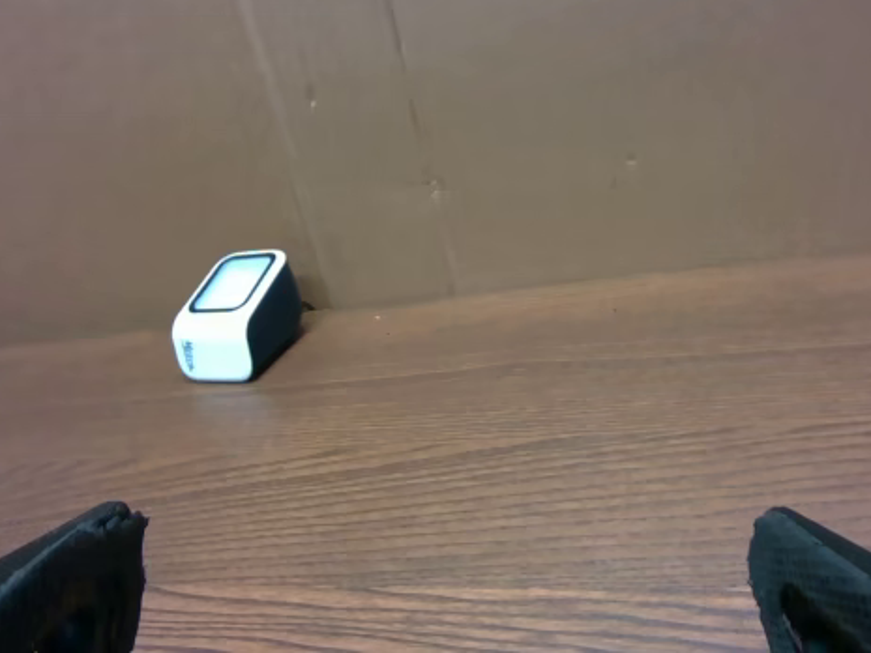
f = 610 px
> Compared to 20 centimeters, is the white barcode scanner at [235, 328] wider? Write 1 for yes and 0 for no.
0
